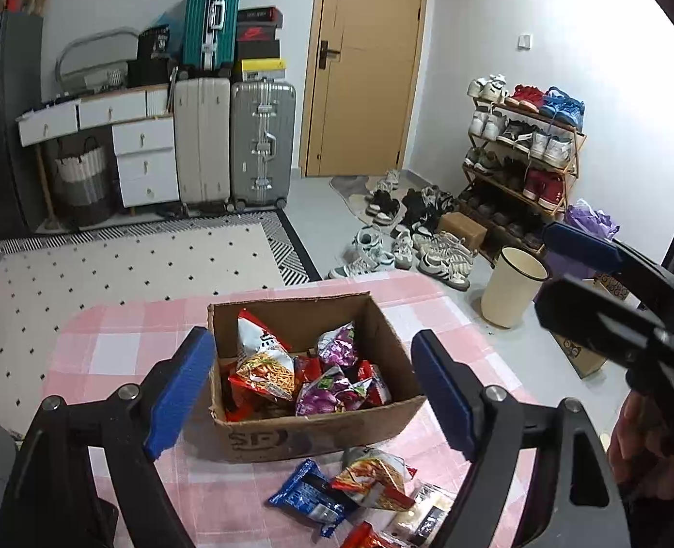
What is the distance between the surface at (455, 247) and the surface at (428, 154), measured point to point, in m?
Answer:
1.290 m
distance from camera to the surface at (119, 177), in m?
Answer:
1.205 m
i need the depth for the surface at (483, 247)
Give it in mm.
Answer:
1684 mm
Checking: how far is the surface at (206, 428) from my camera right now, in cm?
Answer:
27.7 cm
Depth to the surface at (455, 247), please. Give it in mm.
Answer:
1475 mm
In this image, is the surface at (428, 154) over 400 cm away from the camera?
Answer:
No
